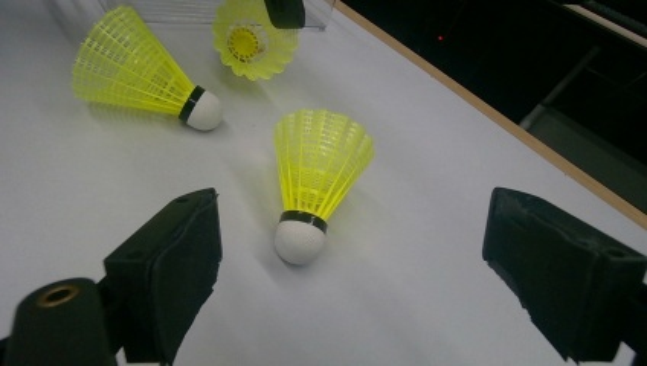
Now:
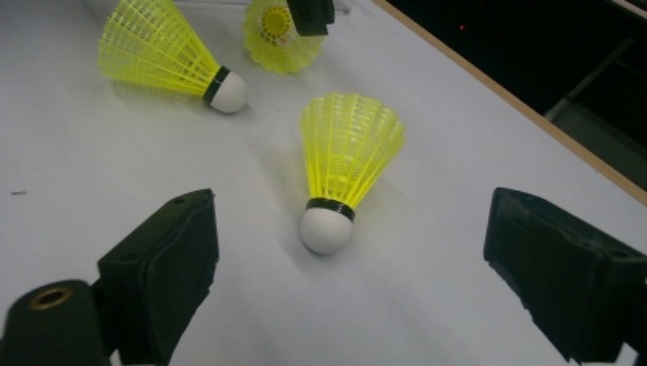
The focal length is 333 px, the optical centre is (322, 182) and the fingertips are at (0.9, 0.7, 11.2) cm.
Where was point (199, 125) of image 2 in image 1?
[175, 143]
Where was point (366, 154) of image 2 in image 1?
[336, 167]
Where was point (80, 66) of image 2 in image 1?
[55, 90]
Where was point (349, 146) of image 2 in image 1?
[319, 160]
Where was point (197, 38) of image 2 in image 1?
[171, 60]
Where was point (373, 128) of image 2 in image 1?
[342, 142]
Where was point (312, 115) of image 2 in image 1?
[283, 130]
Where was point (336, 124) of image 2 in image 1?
[306, 139]
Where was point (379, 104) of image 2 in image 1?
[346, 119]
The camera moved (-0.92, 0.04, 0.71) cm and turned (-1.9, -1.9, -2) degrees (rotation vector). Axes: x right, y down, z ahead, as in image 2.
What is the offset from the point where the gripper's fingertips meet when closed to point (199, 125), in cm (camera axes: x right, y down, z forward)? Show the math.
Match in image 1: (175, 143)
Lens distortion: small
With the camera's turn undone = (175, 143) rotated by (1.9, 1.9, 2) degrees = (189, 128)
Disparity in x = 189 - 199 = -10 px
Pixels from centre = 189 - 322 = -133 px
Depth = (focal length * move right - pixels from centre * move ahead) / disparity = (333 * (-0.92) - (-133) * 0.71) / (-10) = (-306.36 - (-94.43)) / (-10) = -211.93 / (-10) = 21.2 cm
Right of the camera = (x - centre x) * depth / focal length = (199 - 322) * 21.2 / 333 = -7.8 cm
Down from the camera = (y - centre y) * depth / focal length = (125 - 182) * 21.2 / 333 = -3.6 cm
Offset = (right, down, depth) - fingertips = (-7.8, -3.6, 21.2) - (0.9, 0.7, 11.2) = (-8.7, -4.3, 10.0) cm
Is that point where the fingertips would close? no
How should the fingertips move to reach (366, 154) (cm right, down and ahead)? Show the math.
Match in image 1: (336, 167)
Lens distortion: small
With the camera's turn undone = (336, 167) rotated by (1.9, 1.9, 2) degrees = (348, 157)
Disparity in x = 348 - 366 = -18 px
Pixels from centre = 348 - 322 = 26 px
Depth = (focal length * move right - pixels from centre * move ahead) / disparity = (333 * (-0.92) - 26 * 0.71) / (-18) = (-306.36 - 18.46) / (-18) = -324.82 / (-18) = 18.0 cm
Right of the camera = (x - centre x) * depth / focal length = (366 - 322) * 18.0 / 333 = 2.4 cm
Down from the camera = (y - centre y) * depth / focal length = (154 - 182) * 18.0 / 333 = -1.5 cm
Offset = (right, down, depth) - fingertips = (2.4, -1.5, 18.0) - (0.9, 0.7, 11.2) = (1.5, -2.2, 6.8) cm
Is that point where the fingertips would close? no
